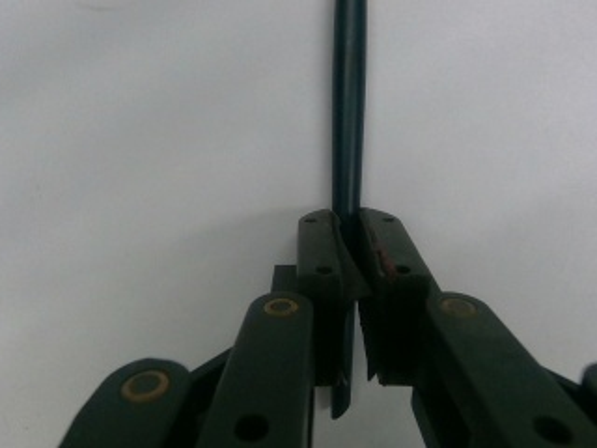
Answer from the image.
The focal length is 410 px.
Please determine how far apart the spot at column 25, row 124 and the slim dark pencil @ column 349, row 112 are. (Unit: centimetres)
=> Roughly 8.3 cm in a straight line.
Could you estimate how far the spot at column 446, row 68 is from the camera in centimetres?
=> Maybe 10.2 cm.
What is the depth value of the spot at column 25, row 124 in centimetres?
=> Looks like 10.4 cm.
Determine whether the spot at column 305, row 226 or the spot at column 6, row 282 is closer to the camera.
=> It looks like the spot at column 305, row 226 is nearer.
what is distance of the slim dark pencil @ column 349, row 112 to the camera
(Unit: centimetres)
=> I'd say 10.0 cm.
Guess how far the spot at column 204, row 325 is from the lens. (Unit: centimetres)
=> Around 11.1 cm.
